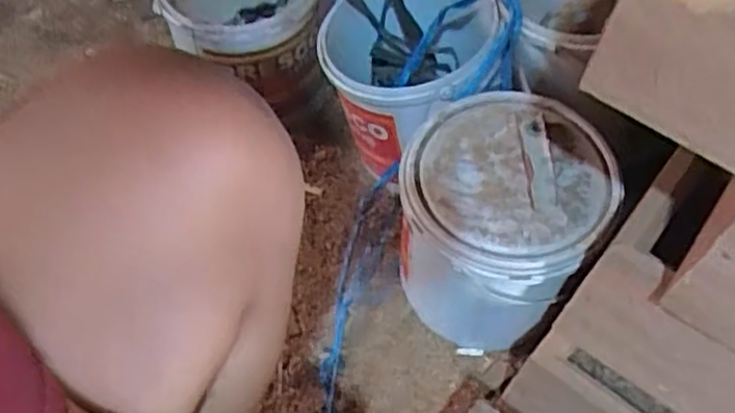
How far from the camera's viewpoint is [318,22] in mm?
723

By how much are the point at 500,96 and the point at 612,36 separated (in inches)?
11.05

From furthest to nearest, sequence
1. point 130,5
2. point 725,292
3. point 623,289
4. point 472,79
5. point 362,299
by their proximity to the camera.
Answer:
point 130,5 → point 362,299 → point 472,79 → point 623,289 → point 725,292

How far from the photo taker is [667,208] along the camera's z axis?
1.671ft

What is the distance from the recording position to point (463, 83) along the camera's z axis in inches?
25.80

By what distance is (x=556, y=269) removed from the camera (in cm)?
56.4

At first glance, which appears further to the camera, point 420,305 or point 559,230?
point 420,305

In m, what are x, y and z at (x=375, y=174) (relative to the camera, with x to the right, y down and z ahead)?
(0.009, -0.034, 0.780)

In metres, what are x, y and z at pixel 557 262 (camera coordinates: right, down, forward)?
(0.144, 0.043, 0.562)

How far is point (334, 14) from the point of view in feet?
2.450

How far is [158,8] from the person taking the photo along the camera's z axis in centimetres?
74.5

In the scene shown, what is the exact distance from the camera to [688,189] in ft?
1.649

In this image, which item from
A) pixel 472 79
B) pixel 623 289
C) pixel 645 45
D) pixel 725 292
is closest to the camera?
pixel 645 45

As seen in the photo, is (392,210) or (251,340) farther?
(392,210)

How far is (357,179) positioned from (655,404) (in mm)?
375

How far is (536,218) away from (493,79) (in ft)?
0.481

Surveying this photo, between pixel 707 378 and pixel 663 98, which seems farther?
pixel 707 378

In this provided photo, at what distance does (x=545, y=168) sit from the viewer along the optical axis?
578 millimetres

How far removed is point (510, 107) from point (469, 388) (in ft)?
0.859

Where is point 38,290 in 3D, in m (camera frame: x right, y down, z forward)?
(-0.138, 0.035, 0.302)

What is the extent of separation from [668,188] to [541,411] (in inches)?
9.24

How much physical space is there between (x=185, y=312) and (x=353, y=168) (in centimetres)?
49.1

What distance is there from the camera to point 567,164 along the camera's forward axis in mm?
586
